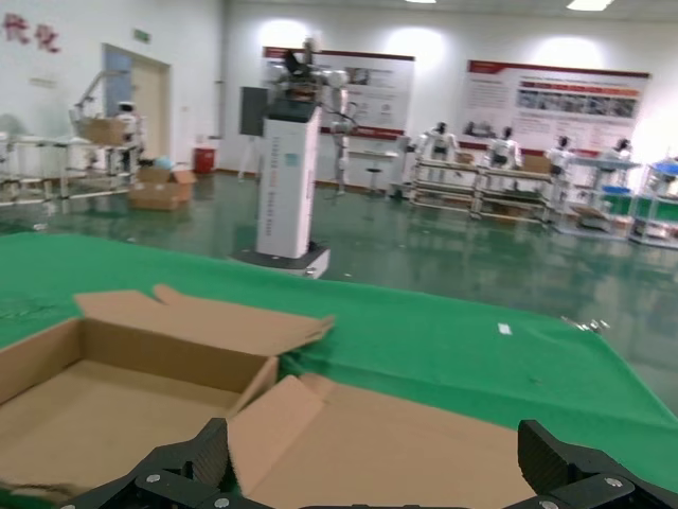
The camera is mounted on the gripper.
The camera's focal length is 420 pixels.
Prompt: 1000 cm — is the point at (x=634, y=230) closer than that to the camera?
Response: Yes.

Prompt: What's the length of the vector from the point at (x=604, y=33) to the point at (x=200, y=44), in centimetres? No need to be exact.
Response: 590 cm.

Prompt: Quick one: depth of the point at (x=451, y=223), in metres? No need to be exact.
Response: 5.31 m.

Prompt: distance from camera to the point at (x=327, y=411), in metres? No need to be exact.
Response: 0.44 m.

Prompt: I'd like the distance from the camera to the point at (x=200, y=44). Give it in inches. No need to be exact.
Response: 258 in.

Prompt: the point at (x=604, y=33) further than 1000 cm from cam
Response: No.

